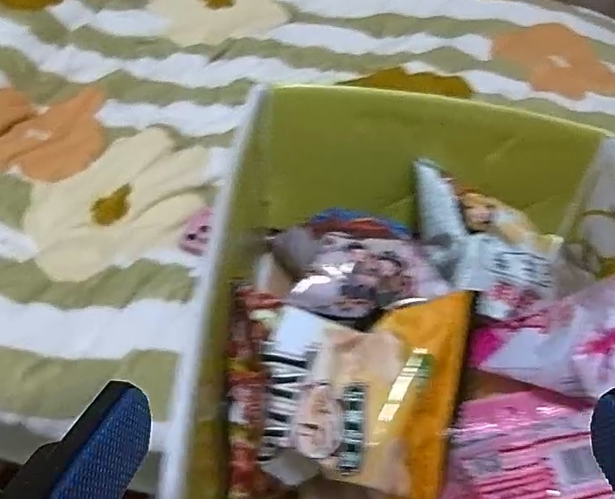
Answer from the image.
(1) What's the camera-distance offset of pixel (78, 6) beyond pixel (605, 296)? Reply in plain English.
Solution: Compared with pixel (605, 296), pixel (78, 6) is farther from the lens by 659 millimeters.
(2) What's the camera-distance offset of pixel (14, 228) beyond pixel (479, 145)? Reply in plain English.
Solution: Compared with pixel (479, 145), pixel (14, 228) is farther from the lens by 286 millimeters.
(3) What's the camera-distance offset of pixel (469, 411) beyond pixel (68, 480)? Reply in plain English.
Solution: Compared with pixel (68, 480), pixel (469, 411) is farther from the lens by 190 millimeters.
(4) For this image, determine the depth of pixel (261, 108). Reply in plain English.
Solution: From where the picture was taken, pixel (261, 108) is about 323 millimeters away.
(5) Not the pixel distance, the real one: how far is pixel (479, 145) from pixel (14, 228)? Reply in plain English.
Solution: Pixel (479, 145) and pixel (14, 228) sit about 587 millimeters from each other.
